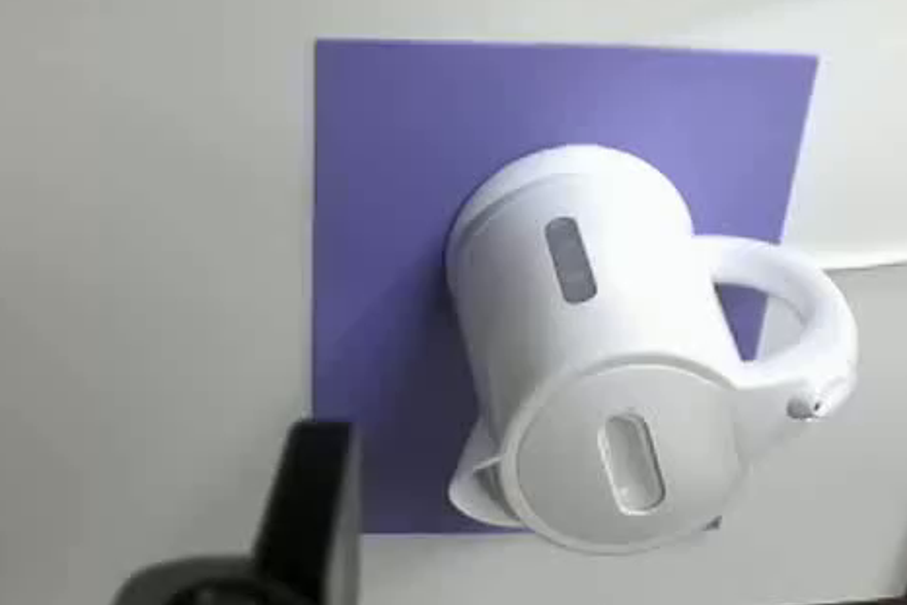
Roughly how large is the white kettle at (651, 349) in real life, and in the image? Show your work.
True span ≈ 19.3 cm
Endpoints: (468, 349), (855, 349)
Apparent span = 855 − 468 = 387 px
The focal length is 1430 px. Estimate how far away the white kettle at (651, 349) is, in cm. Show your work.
Distance = focal length × true span ÷ apparent span = 1430 × 19.3 ÷ 387 = 71.3 cm
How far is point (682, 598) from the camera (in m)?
0.956
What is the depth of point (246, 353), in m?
0.807
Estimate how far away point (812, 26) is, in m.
0.727
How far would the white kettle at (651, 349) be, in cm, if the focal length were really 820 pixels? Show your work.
Distance = focal length × true span ÷ apparent span = 820 × 19.3 ÷ 387 = 40.9 cm
